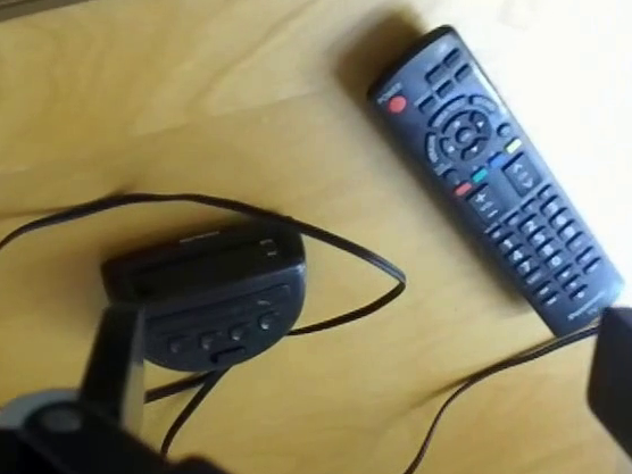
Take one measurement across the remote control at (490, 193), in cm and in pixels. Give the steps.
Physical size ≈ 5.1 cm
Endpoints: (455, 218), (541, 159)
Apparent size = √((541 − 455)² + (218 − 159)²) = 104 px
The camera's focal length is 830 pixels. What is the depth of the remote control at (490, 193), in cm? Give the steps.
Depth = focal length × physical size / apparent size = 830 × 5.1 / 104 = 40.7 cm
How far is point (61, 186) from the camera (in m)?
0.39
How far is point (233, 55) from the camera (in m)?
0.38
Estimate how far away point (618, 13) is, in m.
0.42
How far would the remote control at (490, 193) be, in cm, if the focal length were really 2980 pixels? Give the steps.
Depth = focal length × physical size / apparent size = 2980 × 5.1 / 104 = 146.1 cm
